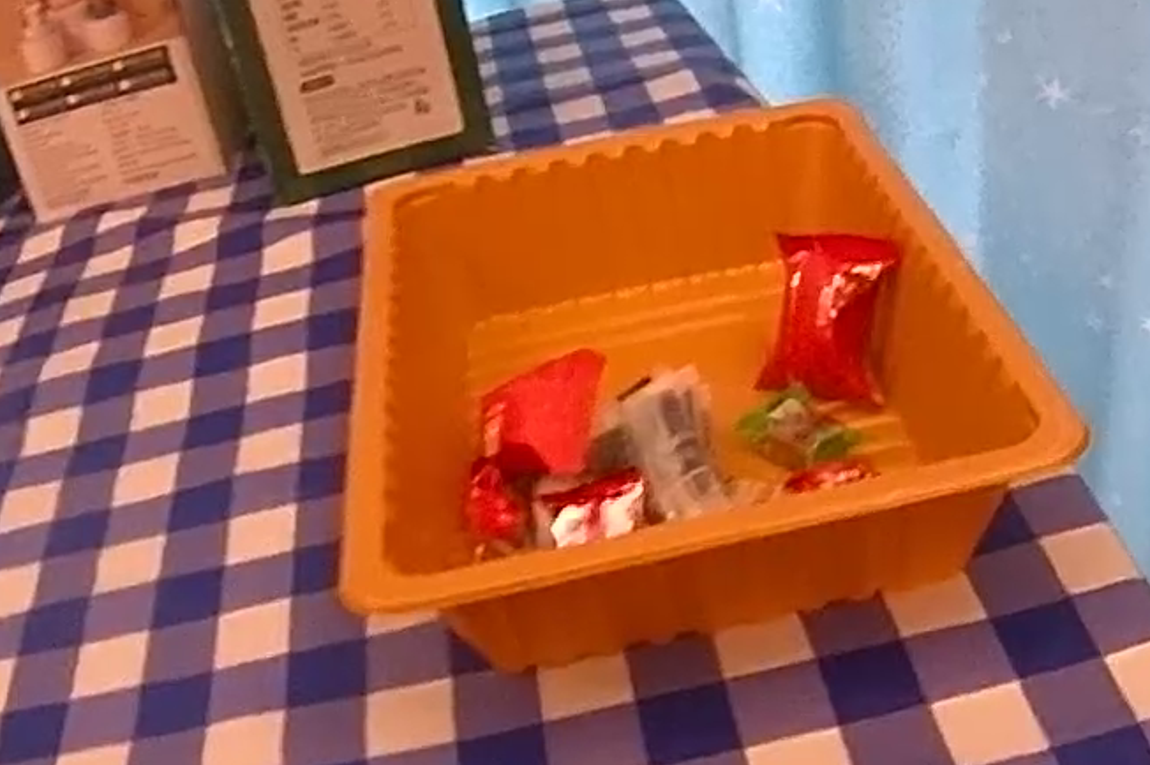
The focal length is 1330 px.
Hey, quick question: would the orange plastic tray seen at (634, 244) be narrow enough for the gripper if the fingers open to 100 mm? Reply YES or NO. NO.
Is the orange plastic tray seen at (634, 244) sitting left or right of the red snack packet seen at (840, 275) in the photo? left
